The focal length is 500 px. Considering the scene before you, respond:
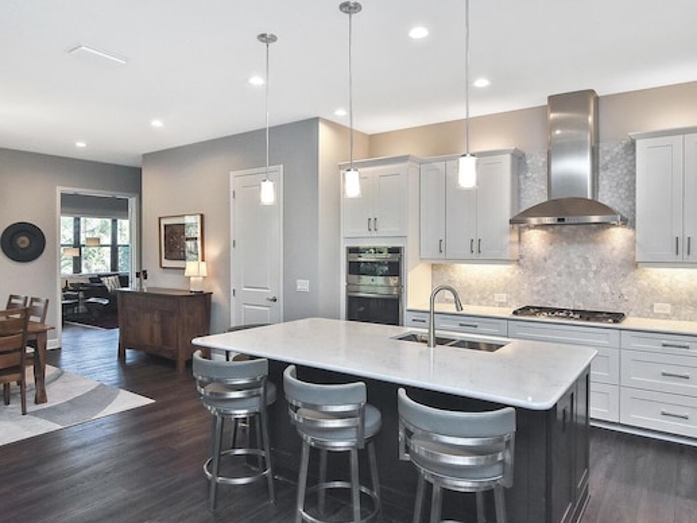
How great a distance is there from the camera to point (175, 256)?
6781mm

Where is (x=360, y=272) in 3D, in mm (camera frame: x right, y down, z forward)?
(125, 121, 5235)

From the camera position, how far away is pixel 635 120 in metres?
4.37

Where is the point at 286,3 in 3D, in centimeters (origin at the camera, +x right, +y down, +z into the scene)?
(-35, -145, 283)

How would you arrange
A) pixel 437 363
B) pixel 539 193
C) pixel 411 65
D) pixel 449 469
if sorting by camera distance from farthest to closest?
pixel 539 193 > pixel 411 65 > pixel 437 363 > pixel 449 469

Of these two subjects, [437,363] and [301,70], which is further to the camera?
[301,70]

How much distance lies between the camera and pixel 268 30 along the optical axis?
10.4 feet

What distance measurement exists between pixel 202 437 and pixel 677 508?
3.15 metres

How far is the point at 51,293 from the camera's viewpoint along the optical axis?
7.20m

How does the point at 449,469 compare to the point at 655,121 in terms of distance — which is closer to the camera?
the point at 449,469

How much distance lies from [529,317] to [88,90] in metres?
4.30

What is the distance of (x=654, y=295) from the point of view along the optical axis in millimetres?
4330

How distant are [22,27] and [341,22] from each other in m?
1.98

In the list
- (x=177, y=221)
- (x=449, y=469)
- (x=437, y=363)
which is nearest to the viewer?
(x=449, y=469)

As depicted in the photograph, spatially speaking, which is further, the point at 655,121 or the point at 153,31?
the point at 655,121

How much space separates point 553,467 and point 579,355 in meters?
0.69

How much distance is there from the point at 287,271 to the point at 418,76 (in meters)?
2.49

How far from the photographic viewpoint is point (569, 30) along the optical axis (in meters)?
3.20

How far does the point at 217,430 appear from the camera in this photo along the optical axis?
2.84 m

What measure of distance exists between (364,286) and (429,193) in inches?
45.5

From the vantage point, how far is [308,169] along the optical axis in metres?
5.30

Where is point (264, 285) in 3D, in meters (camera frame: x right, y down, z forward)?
(-0.96, 0.27, 5.70)

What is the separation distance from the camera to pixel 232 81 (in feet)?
13.6
